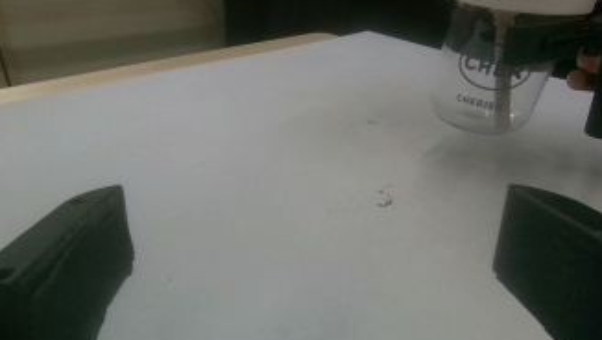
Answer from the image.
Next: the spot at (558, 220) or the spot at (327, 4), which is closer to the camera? the spot at (558, 220)
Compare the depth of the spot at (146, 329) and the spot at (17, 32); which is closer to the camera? Pretty sure it's the spot at (146, 329).
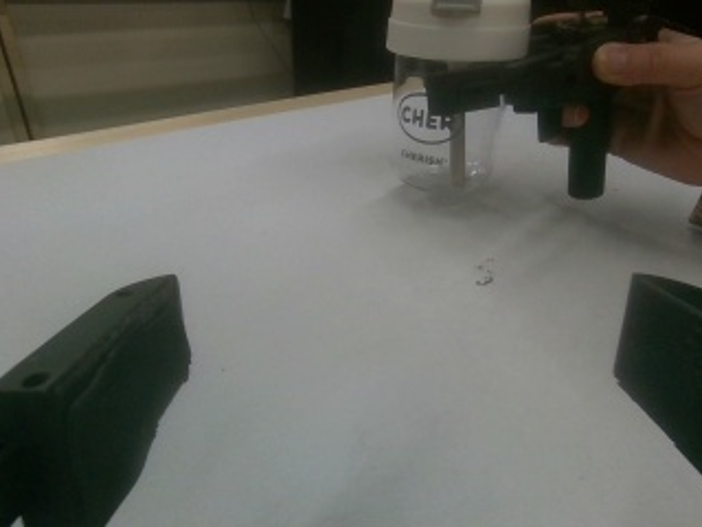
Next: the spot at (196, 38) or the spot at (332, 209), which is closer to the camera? the spot at (332, 209)
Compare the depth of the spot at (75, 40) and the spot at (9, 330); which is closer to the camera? Pretty sure it's the spot at (9, 330).
